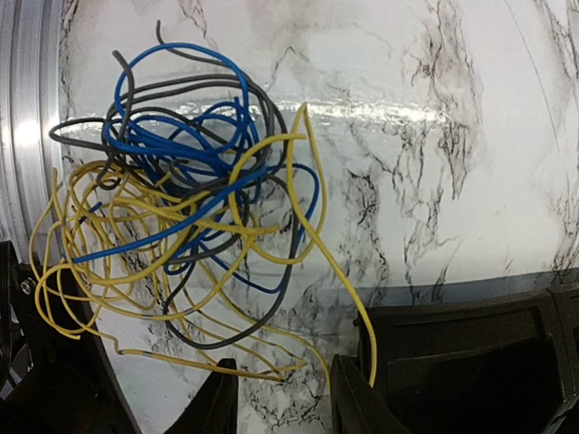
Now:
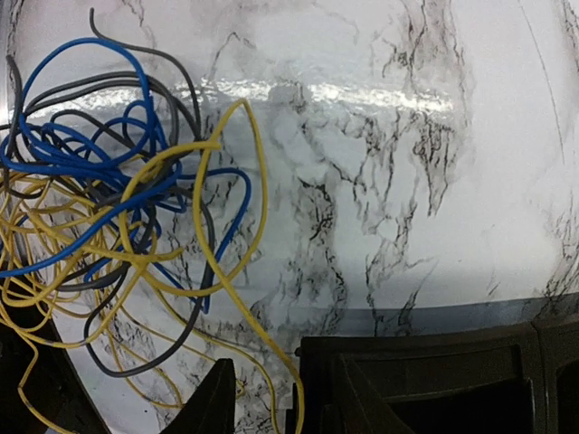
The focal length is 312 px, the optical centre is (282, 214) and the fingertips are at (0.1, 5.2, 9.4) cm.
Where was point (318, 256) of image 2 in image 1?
[365, 238]
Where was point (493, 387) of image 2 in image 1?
[520, 346]
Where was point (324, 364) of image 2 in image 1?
[383, 329]
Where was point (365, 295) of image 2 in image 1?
[404, 273]
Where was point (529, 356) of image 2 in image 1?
[548, 316]
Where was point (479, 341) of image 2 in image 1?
[507, 303]
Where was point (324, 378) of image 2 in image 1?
[382, 341]
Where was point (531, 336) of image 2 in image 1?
[547, 299]
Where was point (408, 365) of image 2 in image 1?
[450, 326]
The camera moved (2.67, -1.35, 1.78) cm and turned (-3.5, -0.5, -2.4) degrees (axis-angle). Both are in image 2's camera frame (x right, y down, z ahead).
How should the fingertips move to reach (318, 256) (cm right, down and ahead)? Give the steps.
In image 1: (365, 238)
Lens distortion: small
With the camera's turn undone = (365, 238) rotated by (3.5, 0.5, 2.4) degrees = (367, 222)
Shift in x = 367 - 318 = 49 px
Pixels from centre = 367 - 282 = 85 px
Depth = (focal length * move right - pixels from centre * move ahead) / shift = (312 * 2.67 - 85 * 1.78) / 49 = (833.04 - 151.3) / 49 = 681.74 / 49 = 13.9 cm
Right of the camera = (x - centre x) * depth / focal length = (318 - 282) * 13.9 / 312 = 1.6 cm
Down from the camera = (y - centre y) * depth / focal length = (256 - 214) * 13.9 / 312 = 1.9 cm
From the fingertips = (right, down, depth) - fingertips = (1.6, 1.9, 13.9) - (0.1, 5.2, 9.4) = (1.5, -3.3, 4.5) cm
Is that point where the fingertips would close? no
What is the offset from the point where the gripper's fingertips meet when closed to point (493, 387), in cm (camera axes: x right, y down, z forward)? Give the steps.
In image 1: (520, 346)
Lens distortion: too large to triangulate
Estimated depth ~ 10.8 cm
Right of the camera ~ 10.0 cm
Down from the camera ~ 8.2 cm
From the fingertips = (right, down, depth) - fingertips = (10.0, 8.2, 10.8) - (0.1, 5.2, 9.4) = (9.9, 3.0, 1.4) cm
Is that point where the fingertips would close? no
